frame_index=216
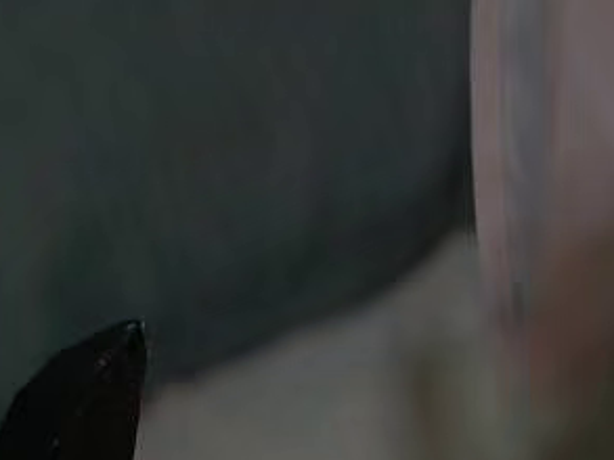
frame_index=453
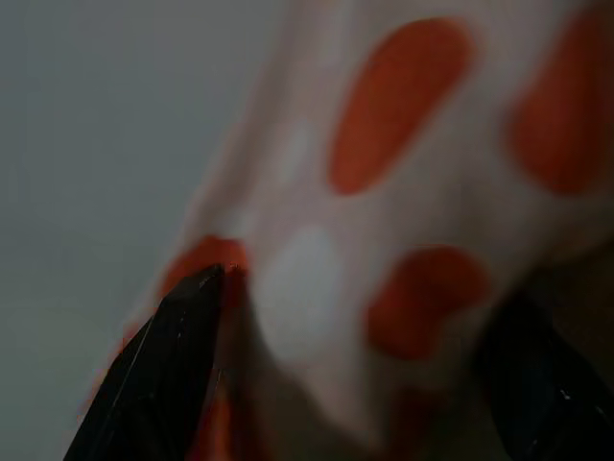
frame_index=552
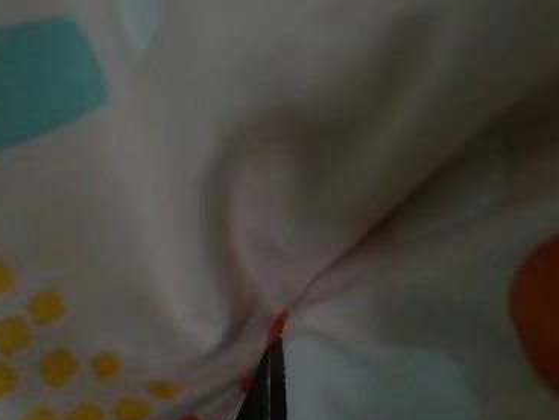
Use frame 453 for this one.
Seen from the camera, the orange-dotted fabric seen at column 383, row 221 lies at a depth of 7.0 centimeters.
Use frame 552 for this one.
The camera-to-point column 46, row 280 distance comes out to 8.4 centimeters.
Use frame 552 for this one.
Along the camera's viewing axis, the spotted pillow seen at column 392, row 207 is 7.7 centimeters out.
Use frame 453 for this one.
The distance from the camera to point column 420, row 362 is 7.3 centimeters.
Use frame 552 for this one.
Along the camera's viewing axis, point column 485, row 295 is 6.5 centimeters out.
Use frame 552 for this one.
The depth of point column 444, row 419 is 6.4 centimeters.
